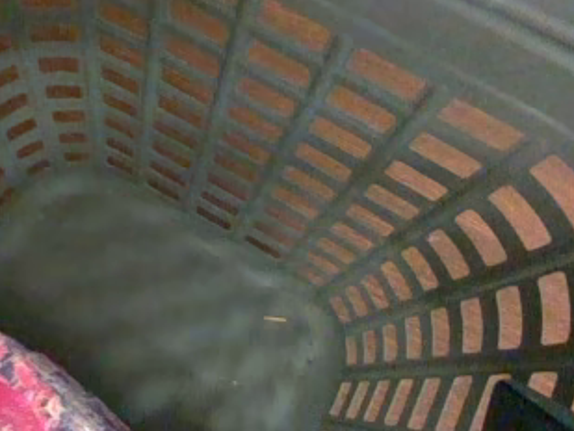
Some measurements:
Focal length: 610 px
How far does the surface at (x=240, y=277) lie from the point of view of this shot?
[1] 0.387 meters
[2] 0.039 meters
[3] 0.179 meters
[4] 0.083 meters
[1]
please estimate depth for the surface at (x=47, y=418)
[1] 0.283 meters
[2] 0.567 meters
[1]
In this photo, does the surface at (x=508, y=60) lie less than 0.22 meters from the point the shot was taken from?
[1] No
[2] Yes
[2]
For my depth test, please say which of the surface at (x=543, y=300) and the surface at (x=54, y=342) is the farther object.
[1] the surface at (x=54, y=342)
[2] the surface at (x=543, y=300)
[1]
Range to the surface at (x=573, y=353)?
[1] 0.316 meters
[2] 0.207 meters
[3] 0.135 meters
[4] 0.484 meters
[2]
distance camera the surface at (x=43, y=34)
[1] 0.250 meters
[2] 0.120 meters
[1]
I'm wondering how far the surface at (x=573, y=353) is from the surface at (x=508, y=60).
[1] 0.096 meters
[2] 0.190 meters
[1]
